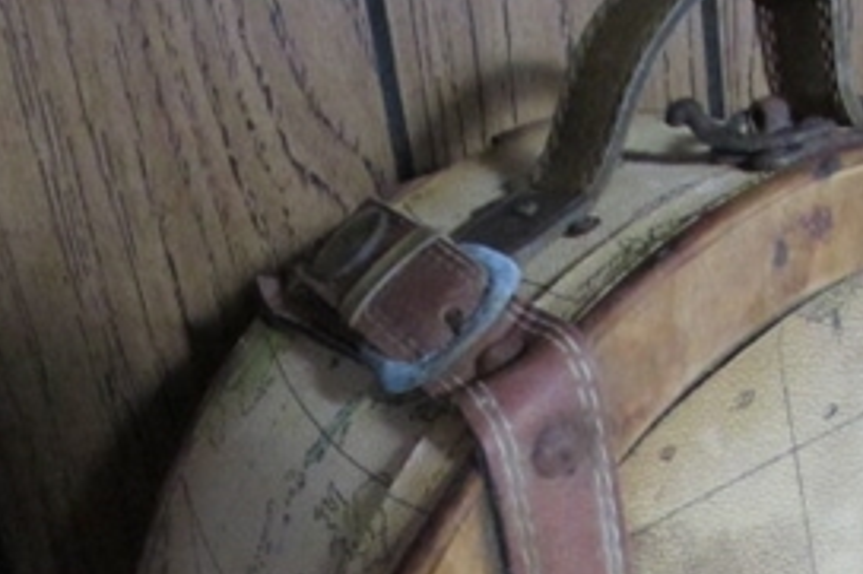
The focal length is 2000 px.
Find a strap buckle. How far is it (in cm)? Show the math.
Location: (398, 299)
Edges: (261, 280), (509, 318)
Size in pixels = √((509 − 261)² + (318 − 280)²) = 251 px
Actual size ≈ 5.5 cm
Depth = focal length × actual size / size in pixels = 2000 × 5.5 / 251 = 43.8 cm
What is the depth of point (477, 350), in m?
0.425
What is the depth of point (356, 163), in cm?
54.5
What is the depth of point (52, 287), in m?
0.536
